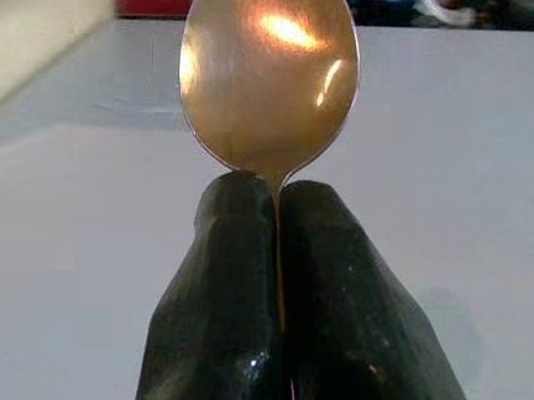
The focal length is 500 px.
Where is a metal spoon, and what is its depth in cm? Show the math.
Location: (270, 47)
Endpoints: (189, 14), (353, 96)
Apparent span = sqrt((353 - 189)**2 + (96 - 14)**2) = 183 px
Physical span ~ 4.4 cm
Distance from the camera = focal length * physical span / apparent span = 500 * 4.4 / 183 = 12.0 cm
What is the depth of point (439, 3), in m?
0.837
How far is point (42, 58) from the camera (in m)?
0.631
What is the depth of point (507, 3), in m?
0.822
